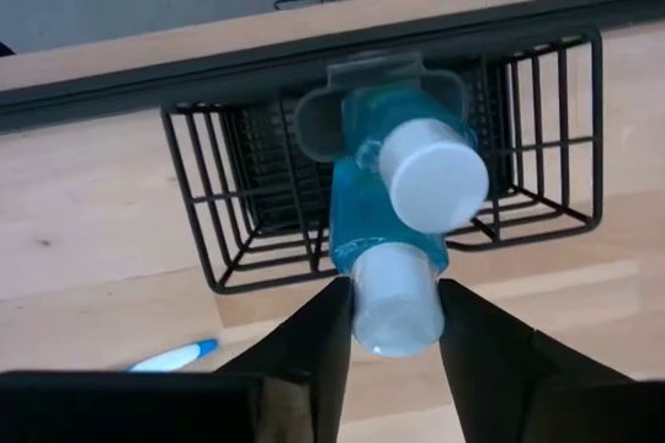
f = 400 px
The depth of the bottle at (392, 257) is 102 mm.
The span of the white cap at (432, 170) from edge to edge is 21 mm.
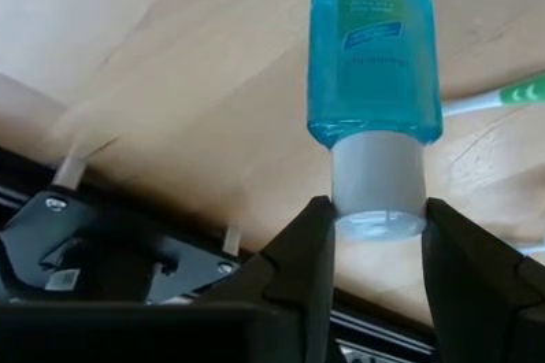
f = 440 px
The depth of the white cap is 100 mm.
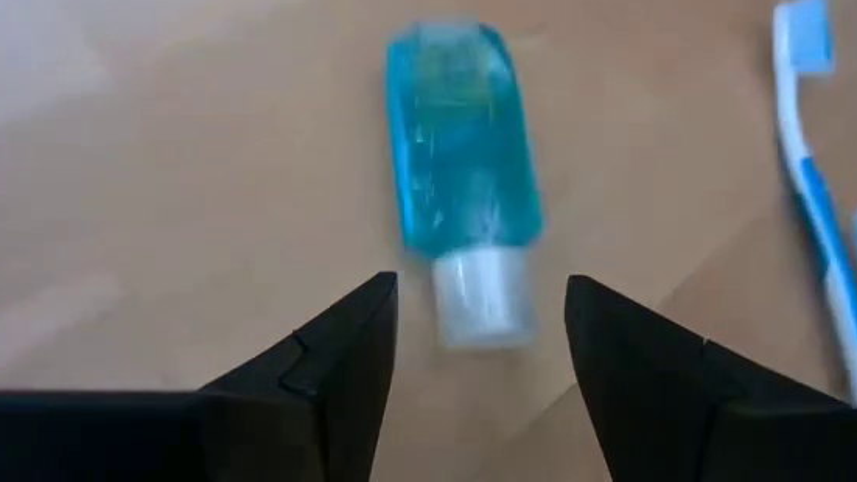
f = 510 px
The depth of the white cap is 114 mm.
